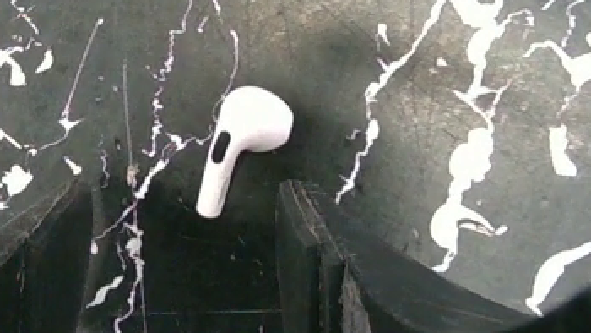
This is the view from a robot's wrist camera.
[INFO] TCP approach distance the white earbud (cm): 1.6
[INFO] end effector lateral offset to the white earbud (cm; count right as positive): 1.6
